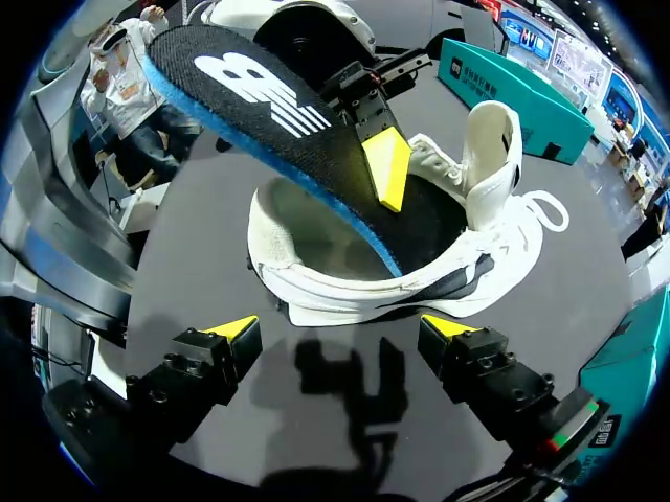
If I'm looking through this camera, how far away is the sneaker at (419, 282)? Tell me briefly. The camera is 11.0 cm from the sneaker at (419, 282).
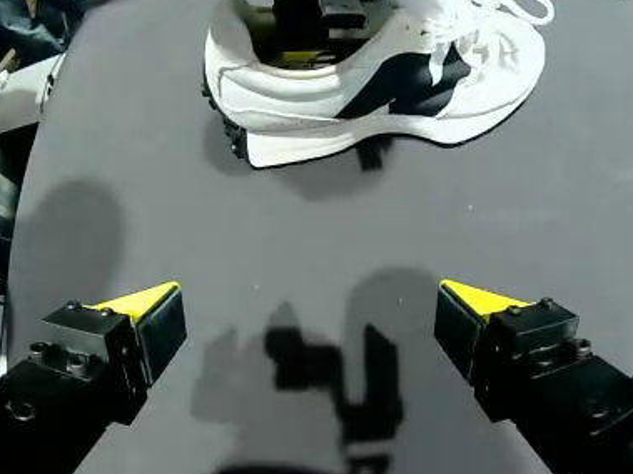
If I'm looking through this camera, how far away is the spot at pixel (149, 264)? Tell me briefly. The camera is 25.1 cm from the spot at pixel (149, 264).
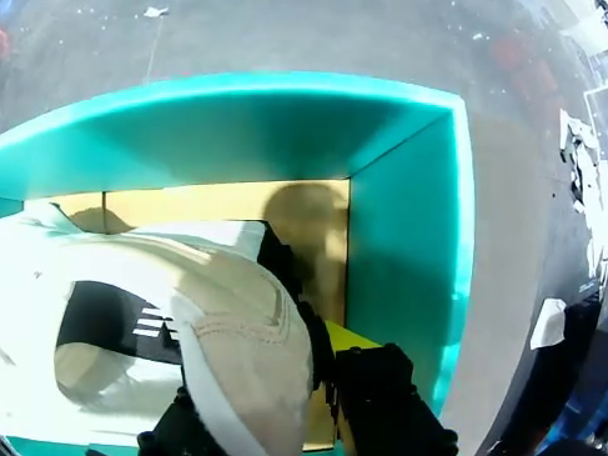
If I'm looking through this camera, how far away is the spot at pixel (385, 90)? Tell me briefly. The camera is 6.8 cm from the spot at pixel (385, 90).
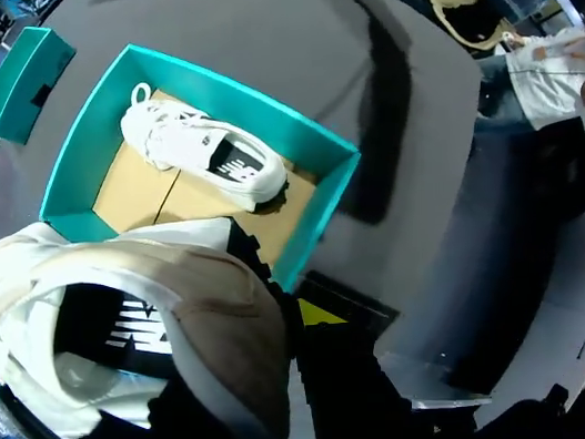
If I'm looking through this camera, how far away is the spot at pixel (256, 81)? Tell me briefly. The camera is 37.0 cm from the spot at pixel (256, 81).
